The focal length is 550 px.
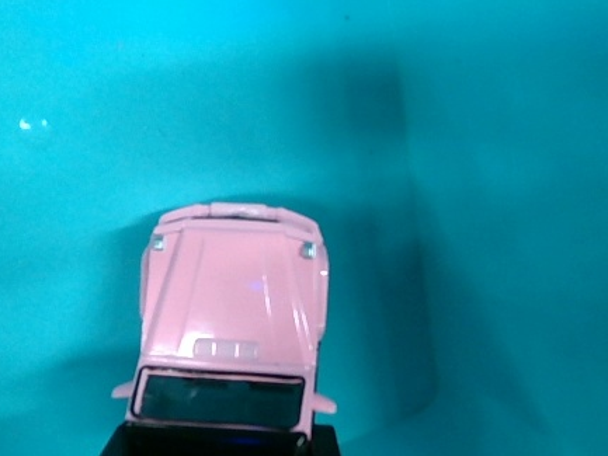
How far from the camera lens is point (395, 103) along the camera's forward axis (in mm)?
179

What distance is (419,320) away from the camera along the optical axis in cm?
20.9

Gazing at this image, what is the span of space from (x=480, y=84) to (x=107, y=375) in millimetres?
143

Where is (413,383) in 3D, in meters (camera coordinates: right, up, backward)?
(0.043, -0.062, -0.217)

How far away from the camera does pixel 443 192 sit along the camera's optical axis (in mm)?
180

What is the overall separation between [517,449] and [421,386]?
1.73 inches

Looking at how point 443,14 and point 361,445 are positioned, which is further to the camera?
point 361,445

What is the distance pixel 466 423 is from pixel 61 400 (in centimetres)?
14.7

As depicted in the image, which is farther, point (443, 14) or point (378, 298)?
point (378, 298)

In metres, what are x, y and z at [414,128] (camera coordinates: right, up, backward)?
(0.035, 0.032, -0.180)

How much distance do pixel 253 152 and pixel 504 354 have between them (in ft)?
0.34

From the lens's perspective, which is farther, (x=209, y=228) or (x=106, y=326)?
(x=106, y=326)

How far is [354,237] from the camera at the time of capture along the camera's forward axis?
0.615ft

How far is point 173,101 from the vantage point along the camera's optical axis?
152 millimetres

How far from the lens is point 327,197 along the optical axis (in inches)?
7.06

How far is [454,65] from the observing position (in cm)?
16.0

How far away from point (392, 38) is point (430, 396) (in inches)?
5.48

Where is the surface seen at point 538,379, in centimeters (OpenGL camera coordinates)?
(7.2, -4.7, -16.9)

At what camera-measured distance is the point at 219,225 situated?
14.0cm

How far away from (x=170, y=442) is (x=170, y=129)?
0.09m

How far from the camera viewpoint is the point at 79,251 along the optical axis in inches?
6.10

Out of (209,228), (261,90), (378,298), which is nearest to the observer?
(209,228)

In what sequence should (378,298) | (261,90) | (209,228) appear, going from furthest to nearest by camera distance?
(378,298) > (261,90) > (209,228)
